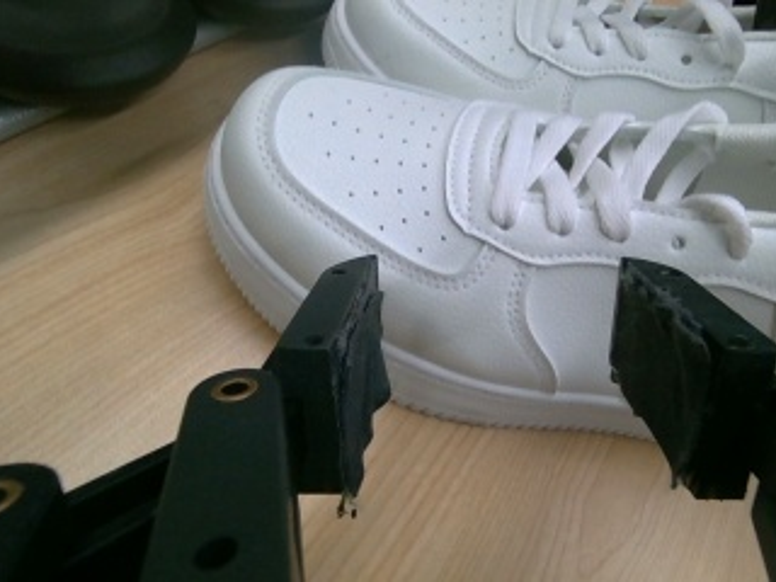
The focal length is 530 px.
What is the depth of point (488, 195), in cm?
15.1
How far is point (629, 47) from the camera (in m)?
0.207
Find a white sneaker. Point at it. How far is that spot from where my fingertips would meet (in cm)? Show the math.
Where the fingertips would meet: pixel (493, 300), depth ≈ 11.2 cm
White sneaker: pixel (364, 166), depth ≈ 15.5 cm
Forward = object depth − fingertip depth = 15.5 − 11.2 = 4.3 cm
Right of the fingertips ≈ -3.4 cm
Down from the fingertips ≈ -3.9 cm
Distance = √(forward² + right² + down²) = √(4.3² + (-3.4)² + (-3.9)²) = 6.7 cm
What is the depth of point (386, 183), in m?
0.153
